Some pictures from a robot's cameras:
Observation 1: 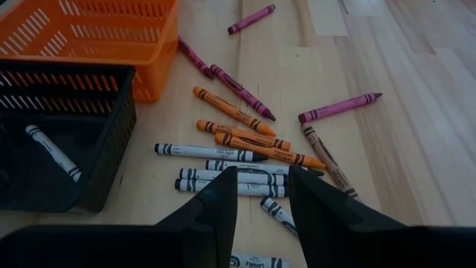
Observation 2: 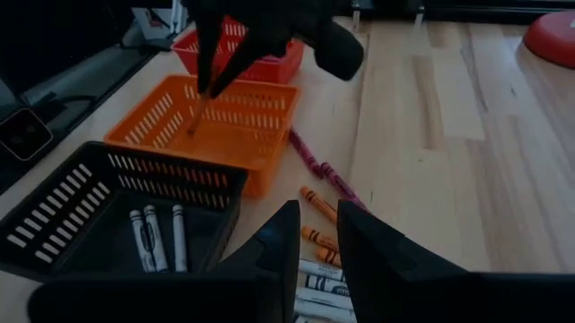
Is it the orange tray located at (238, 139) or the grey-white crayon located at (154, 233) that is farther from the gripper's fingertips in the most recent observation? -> the orange tray
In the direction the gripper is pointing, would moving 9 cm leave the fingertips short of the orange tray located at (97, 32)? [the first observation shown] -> yes
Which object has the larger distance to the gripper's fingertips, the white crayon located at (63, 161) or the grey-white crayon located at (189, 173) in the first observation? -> the white crayon
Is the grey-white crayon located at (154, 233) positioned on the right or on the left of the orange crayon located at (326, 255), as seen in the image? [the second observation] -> left
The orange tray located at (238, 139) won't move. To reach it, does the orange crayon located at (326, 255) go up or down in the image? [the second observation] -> up
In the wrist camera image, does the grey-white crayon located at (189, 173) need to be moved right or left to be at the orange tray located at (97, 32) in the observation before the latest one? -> left
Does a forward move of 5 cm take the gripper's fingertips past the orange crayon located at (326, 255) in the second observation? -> no
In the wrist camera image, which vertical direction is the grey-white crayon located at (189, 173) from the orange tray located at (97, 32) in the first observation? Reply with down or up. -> down
